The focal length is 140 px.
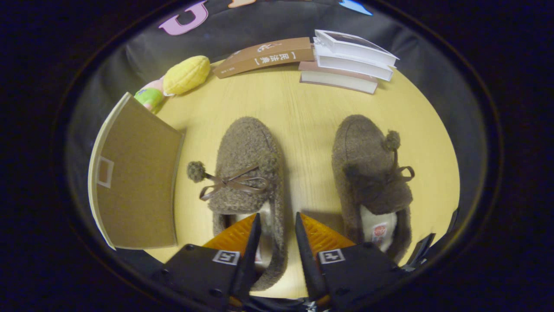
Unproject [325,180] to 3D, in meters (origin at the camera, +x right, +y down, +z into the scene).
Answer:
(0.063, 0.031, 0.193)

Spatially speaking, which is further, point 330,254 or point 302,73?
point 302,73

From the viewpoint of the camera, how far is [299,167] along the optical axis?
20.4cm

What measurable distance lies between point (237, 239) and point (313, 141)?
18.6 centimetres

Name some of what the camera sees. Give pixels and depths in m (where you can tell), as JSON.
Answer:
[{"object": "brown book", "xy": [264, 57], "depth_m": 0.247}, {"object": "flat brown cardboard storage box", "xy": [134, 182]}, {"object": "pale yellow wooden bench", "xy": [298, 104], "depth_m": 0.248}, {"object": "yellow plush toy", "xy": [186, 74], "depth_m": 0.252}]

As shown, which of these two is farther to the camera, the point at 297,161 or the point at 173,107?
the point at 173,107

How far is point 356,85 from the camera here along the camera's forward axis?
23.2 centimetres

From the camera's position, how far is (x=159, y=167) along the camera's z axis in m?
0.179

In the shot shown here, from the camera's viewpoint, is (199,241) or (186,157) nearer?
(199,241)

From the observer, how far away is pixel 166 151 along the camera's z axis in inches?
7.93

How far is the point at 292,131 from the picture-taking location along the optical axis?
227 mm

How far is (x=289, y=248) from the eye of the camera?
0.529 feet

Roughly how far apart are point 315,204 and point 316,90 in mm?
253

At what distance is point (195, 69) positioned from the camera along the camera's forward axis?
261mm

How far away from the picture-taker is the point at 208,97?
0.293 m

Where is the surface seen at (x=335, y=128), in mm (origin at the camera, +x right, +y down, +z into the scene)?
(92, -65, 221)

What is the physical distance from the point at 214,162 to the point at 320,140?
179 millimetres

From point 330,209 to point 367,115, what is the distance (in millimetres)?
205
